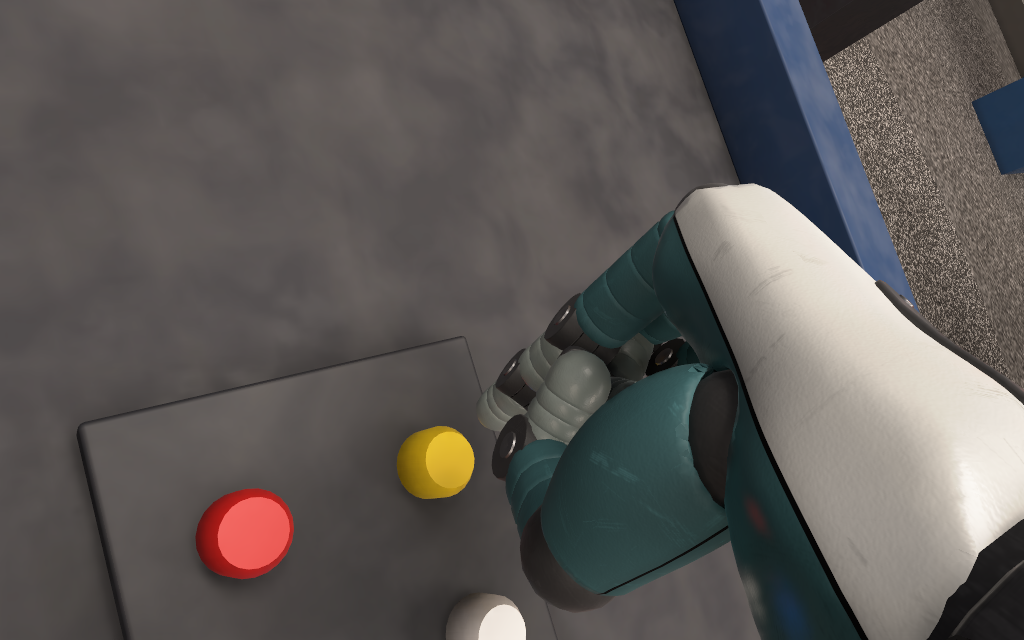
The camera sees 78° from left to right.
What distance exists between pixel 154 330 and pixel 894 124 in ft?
11.939

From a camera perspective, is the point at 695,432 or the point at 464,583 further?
the point at 464,583

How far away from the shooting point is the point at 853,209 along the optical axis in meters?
0.423

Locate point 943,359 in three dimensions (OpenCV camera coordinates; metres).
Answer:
(0.055, 0.005, 0.081)

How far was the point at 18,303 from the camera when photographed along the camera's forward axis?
197mm

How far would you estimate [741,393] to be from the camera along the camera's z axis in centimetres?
9.1

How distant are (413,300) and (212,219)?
86mm

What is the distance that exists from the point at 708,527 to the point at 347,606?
158mm

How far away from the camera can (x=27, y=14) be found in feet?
0.724

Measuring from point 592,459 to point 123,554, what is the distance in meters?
0.153

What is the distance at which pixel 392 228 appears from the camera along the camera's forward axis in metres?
0.283

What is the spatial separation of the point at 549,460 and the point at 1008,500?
0.294ft

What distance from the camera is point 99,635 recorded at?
0.613 feet

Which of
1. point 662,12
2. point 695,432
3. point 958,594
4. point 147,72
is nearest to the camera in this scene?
point 958,594

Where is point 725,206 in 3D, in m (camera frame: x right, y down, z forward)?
(0.041, -0.022, 0.123)

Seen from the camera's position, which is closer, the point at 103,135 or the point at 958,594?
the point at 958,594

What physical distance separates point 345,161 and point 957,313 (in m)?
3.383

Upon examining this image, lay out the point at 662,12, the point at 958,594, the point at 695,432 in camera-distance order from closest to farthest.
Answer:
the point at 958,594 → the point at 695,432 → the point at 662,12

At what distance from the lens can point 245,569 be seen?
0.183 meters

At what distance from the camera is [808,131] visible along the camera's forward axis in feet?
1.377

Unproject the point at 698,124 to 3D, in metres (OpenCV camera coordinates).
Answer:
(0.134, -0.140, 0.454)

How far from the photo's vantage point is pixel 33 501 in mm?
186

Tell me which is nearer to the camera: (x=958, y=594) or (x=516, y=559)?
(x=958, y=594)
